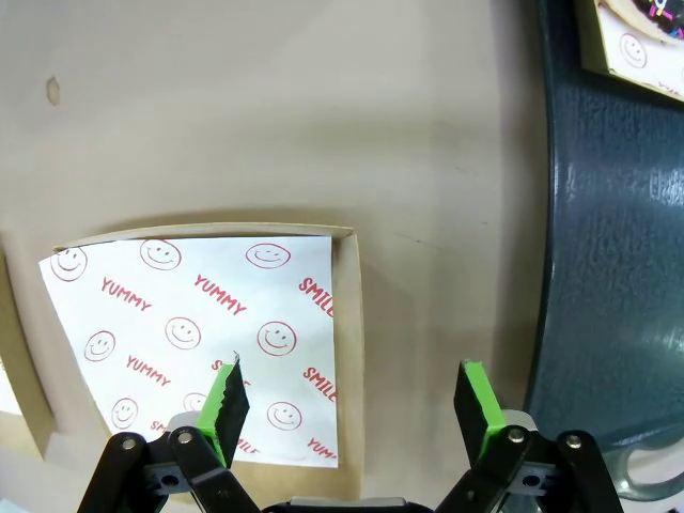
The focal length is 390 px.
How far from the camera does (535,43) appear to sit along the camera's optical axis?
0.136 m

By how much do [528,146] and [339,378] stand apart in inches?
5.37

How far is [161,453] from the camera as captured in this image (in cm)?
8.7

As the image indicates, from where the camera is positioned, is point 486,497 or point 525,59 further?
point 525,59

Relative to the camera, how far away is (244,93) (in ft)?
0.483

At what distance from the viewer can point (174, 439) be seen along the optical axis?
8.9 centimetres

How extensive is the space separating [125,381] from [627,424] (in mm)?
290

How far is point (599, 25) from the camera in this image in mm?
99

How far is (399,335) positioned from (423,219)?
53 mm

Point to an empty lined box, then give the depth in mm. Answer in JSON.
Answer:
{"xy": [203, 320], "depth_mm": 169}

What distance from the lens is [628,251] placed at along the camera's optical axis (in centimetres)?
15.2

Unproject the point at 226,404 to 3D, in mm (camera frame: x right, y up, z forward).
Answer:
(-37, -44, 113)

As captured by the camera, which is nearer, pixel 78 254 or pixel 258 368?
pixel 78 254

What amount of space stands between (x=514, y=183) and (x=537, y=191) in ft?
0.038

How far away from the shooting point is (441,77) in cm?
14.3

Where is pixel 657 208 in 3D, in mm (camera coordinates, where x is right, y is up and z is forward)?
(156, 28, 146)

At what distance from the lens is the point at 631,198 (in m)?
0.145

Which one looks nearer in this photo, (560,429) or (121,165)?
(121,165)
